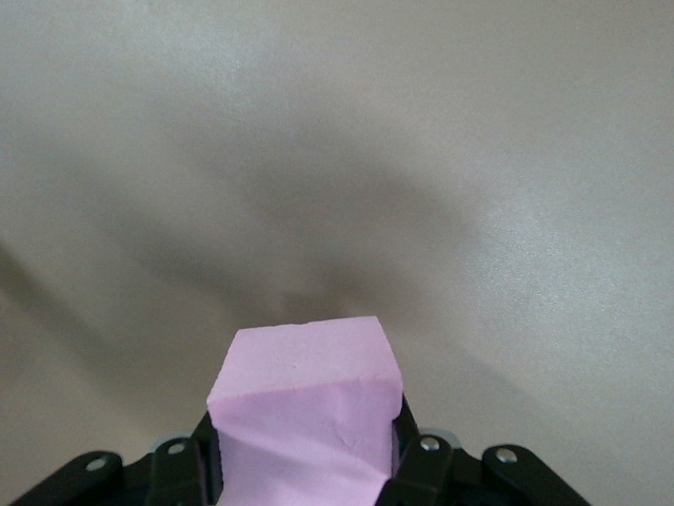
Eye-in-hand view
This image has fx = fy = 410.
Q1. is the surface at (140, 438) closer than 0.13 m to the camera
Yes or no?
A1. no

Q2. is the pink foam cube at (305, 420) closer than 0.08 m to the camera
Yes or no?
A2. no

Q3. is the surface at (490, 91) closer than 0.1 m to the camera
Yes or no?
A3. no

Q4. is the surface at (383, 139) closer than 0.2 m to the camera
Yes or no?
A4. no

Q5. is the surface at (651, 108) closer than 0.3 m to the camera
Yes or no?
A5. yes

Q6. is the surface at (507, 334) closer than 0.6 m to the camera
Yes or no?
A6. yes

